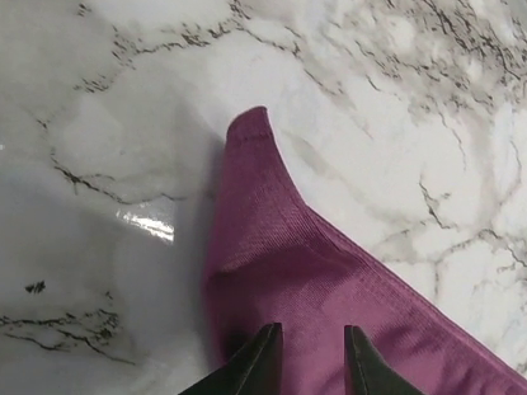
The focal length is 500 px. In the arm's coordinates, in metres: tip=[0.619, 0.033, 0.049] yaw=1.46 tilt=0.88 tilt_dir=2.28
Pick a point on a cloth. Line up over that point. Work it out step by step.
Cloth: pixel (281, 266)
Spot straight below the gripper: (274, 316)
Error right in the picture ≈ 0.002 m
Error up in the picture ≈ 0.017 m
Picture right, in the arm's axes = (cos(yaw), sin(yaw)) = (cos(1.46), sin(1.46)) = (0.111, 0.994)
Picture up, in the arm's axes = (-sin(yaw), cos(yaw)) = (-0.994, 0.111)
Move = error right × picture right + error up × picture up = 0.002 × (0.111, 0.994) + 0.017 × (-0.994, 0.111) = (-0.017, 0.004) m
Target = tip + move = (0.619, 0.033) + (-0.017, 0.004) = (0.602, 0.037) m
Distance to move = √((-0.017)² + 0.004²) = 0.017 m
Lined up to begin with (within 0.02 m)? 0.017 < 0.02, so yes
